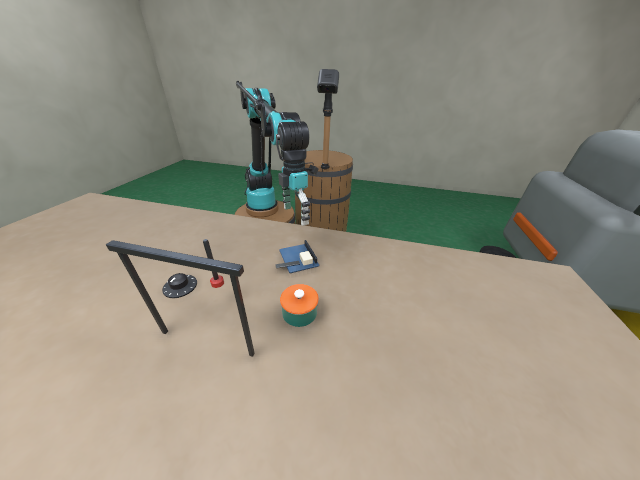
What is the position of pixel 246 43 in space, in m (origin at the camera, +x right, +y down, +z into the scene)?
(-1.021, -2.731, 3.351)

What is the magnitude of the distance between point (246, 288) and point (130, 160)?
404.5 centimetres

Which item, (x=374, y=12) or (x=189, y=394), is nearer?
(x=189, y=394)

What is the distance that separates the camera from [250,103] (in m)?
0.966

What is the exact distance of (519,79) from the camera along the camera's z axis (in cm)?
291.4

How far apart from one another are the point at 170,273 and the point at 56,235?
627 millimetres

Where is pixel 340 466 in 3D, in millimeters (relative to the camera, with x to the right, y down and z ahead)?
(39, 428, 456)

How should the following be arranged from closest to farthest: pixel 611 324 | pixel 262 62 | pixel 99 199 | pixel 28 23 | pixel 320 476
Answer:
1. pixel 320 476
2. pixel 611 324
3. pixel 99 199
4. pixel 28 23
5. pixel 262 62

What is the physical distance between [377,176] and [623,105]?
2.901 m

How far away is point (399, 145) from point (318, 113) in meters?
1.310

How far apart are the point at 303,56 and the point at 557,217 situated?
3.408m

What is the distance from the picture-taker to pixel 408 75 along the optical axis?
3136 mm

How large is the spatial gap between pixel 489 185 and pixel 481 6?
2.152m

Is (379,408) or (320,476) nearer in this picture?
(320,476)

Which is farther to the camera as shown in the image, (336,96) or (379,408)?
(336,96)

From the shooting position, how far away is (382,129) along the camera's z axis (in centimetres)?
355.2

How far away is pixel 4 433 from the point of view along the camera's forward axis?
47.9cm

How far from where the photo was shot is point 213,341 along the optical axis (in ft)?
2.148

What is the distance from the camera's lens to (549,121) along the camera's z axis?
306.6 cm

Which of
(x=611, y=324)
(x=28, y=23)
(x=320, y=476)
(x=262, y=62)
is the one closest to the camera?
(x=320, y=476)

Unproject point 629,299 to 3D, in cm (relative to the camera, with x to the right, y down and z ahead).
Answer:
(180.2, 34.6, 140.4)

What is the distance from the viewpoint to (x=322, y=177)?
55.12 inches

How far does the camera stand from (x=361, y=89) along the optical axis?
333.9 centimetres
